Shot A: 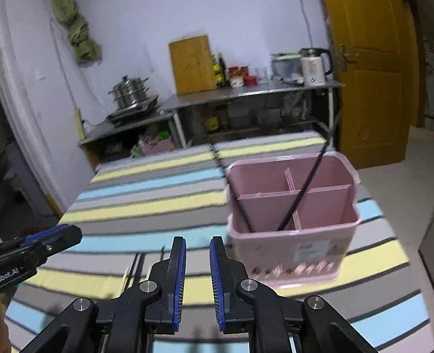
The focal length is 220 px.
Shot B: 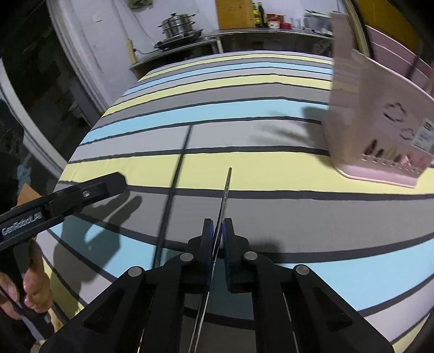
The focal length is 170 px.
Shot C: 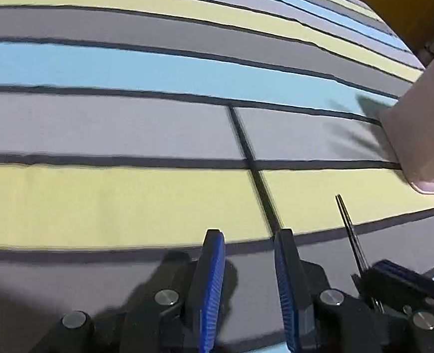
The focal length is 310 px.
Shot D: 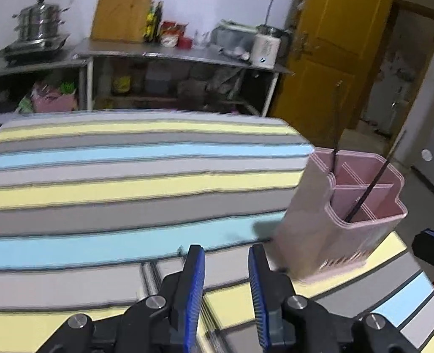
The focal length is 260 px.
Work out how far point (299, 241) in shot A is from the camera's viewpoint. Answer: 20.4 cm
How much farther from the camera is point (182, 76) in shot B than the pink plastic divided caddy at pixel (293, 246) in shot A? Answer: 14.9 cm
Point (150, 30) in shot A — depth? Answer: 138.1 cm
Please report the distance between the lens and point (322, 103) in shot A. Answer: 145.0 cm
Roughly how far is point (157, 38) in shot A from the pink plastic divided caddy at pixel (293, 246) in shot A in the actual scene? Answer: 175.8 cm
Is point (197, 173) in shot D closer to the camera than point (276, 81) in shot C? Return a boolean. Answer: false
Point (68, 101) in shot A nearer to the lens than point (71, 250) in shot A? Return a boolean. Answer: false
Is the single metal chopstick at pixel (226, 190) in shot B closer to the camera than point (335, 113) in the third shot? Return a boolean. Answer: true
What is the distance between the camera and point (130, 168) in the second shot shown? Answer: 19.7 cm
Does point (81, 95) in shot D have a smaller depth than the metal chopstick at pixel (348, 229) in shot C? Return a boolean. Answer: false
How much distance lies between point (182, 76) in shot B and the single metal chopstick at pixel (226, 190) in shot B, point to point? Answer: 36.2 cm
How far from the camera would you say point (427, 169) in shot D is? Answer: 91.3 cm
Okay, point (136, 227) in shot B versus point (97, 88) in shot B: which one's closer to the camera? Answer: point (136, 227) in shot B
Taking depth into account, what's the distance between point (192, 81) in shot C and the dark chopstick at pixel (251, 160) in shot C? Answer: 7.4 cm
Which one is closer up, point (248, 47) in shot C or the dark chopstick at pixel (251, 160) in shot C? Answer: the dark chopstick at pixel (251, 160) in shot C
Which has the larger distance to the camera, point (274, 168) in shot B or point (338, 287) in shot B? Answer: point (274, 168) in shot B
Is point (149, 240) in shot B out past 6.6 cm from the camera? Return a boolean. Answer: true
